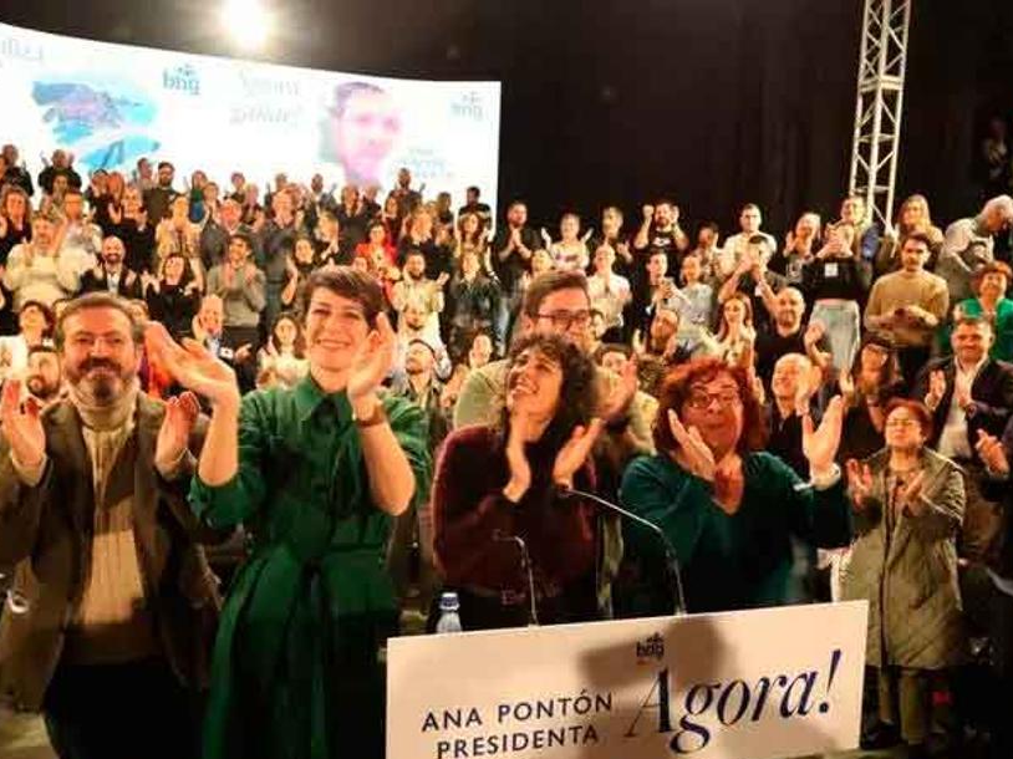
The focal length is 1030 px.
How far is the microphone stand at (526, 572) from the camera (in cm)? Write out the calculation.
Edges: (506, 534), (537, 625)
Physical span ≈ 25.4 cm
Span in the image = √((537 − 506)² + (625 − 534)²) = 96 px
Depth = focal length × physical span ÷ span in the image = 1030 × 25.4 ÷ 96 = 272.5 cm
